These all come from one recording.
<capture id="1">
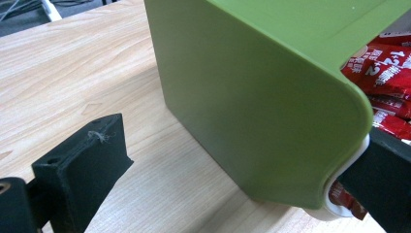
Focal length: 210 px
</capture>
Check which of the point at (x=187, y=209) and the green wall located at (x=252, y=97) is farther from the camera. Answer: The point at (x=187, y=209)
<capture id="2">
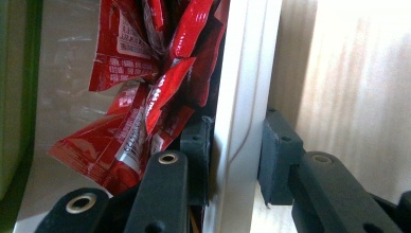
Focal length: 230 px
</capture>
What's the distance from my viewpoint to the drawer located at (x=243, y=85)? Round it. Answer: 8 centimetres
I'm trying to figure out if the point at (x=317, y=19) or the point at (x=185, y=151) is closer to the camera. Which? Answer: The point at (x=185, y=151)
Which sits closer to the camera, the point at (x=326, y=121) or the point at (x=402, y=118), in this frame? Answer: The point at (x=402, y=118)
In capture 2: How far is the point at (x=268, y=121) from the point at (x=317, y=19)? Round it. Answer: 7 centimetres
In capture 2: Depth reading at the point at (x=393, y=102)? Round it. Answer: 9 centimetres
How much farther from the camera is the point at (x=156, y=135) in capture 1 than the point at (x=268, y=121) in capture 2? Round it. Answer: 11 centimetres
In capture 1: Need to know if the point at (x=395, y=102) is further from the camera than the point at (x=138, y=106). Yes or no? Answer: No
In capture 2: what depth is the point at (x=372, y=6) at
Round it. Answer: 9 centimetres
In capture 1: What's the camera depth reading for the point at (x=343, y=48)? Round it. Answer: 7 centimetres
